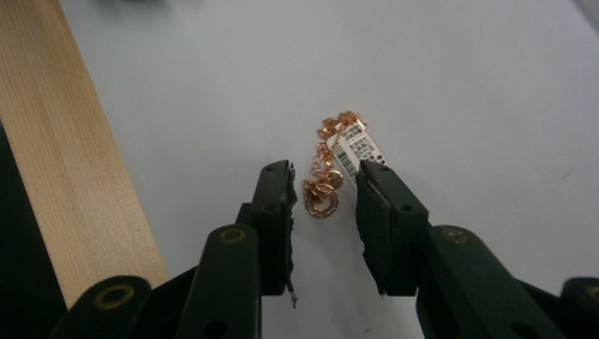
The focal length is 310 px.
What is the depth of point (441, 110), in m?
0.123
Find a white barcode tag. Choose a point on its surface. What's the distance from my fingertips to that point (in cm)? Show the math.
Where the fingertips would meet: at (323, 187), depth ~ 11.2 cm
White barcode tag: at (356, 149), depth ~ 12.0 cm
Forward = object depth - fingertip depth = 12.0 - 11.2 = 0.8 cm
Right of the fingertips ~ 1.4 cm
Down from the fingertips ~ -1.4 cm
Distance = sqrt(forward**2 + right**2 + down**2) = sqrt(0.8**2 + 1.4**2 + (-1.4)**2) = 2.1 cm
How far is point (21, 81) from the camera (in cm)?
15.0
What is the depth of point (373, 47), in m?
0.128
